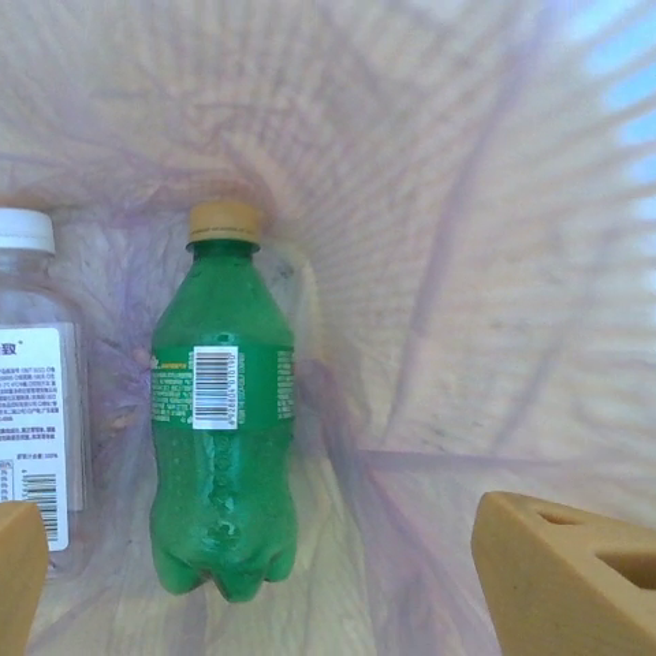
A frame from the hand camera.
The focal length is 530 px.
Moving straight along its axis, the tool tip reaches the level of the green bottle at pixel (223, 465) after 9.1 cm.
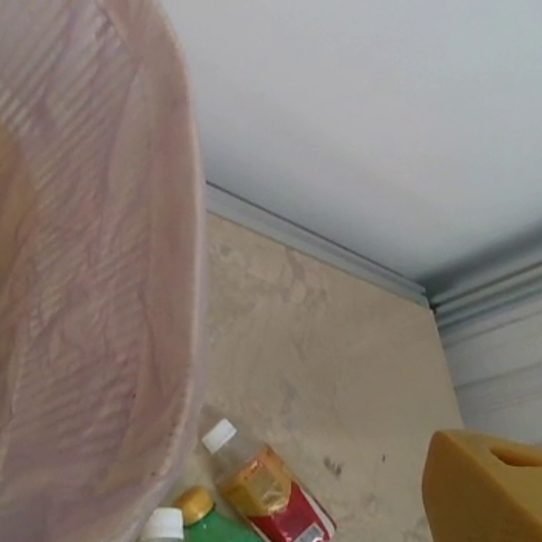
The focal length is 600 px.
Moving straight along its axis, the tool tip reaches the level of the pink liner at pixel (120, 260) after 11.5 cm.
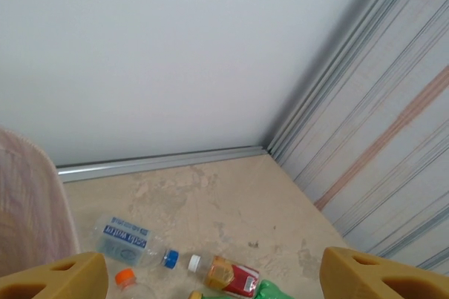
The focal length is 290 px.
Moving straight along its axis, the tool tip reaches the level of the bin at pixel (18, 202) after 16.6 cm.
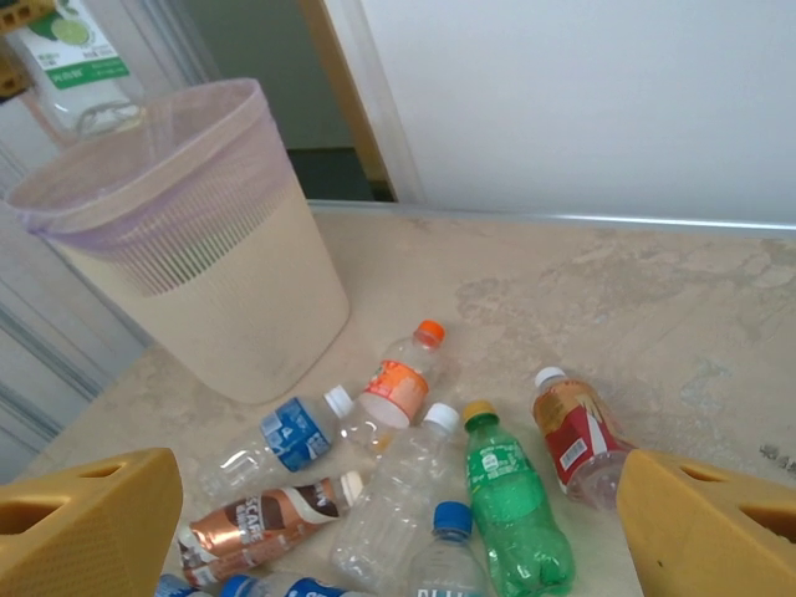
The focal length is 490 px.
Moving straight along its axis, the tool tip reaches the level of the green bottle at pixel (510, 499) after 18.7 cm.
